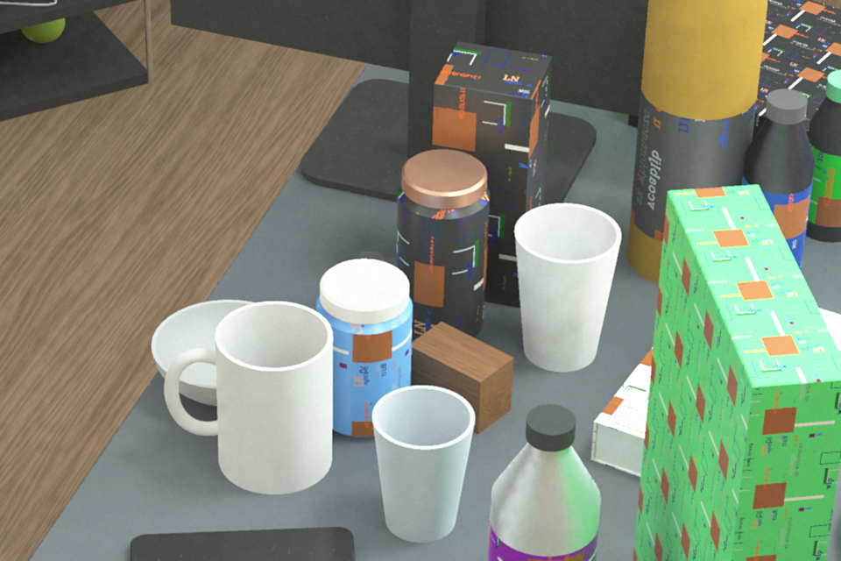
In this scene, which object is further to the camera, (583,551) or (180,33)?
(180,33)

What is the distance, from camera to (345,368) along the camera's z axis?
1.801m

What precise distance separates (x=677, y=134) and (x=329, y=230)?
30.5 cm

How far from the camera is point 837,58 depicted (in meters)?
2.193

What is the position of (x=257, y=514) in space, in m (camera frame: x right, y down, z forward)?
(-0.112, 0.161, 1.770)

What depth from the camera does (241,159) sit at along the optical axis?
11.543 feet

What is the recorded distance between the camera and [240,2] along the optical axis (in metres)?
2.135

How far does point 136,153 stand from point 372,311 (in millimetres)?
1796

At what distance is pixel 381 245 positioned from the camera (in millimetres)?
2042

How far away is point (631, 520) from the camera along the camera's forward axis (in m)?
1.774

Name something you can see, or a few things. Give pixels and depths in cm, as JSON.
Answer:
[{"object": "mug", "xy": [266, 404], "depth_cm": 174.2}, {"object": "block", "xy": [464, 371], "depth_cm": 183.1}]

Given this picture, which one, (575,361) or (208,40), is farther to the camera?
(208,40)

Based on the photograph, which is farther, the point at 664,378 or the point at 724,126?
the point at 724,126

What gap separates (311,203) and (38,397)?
1070 millimetres

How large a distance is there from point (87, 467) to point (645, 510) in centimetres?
138.5

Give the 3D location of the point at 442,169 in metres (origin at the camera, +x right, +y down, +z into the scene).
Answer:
(0.016, -0.081, 1.875)

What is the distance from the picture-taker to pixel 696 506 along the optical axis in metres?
1.554

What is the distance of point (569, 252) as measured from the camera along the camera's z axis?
191.9cm
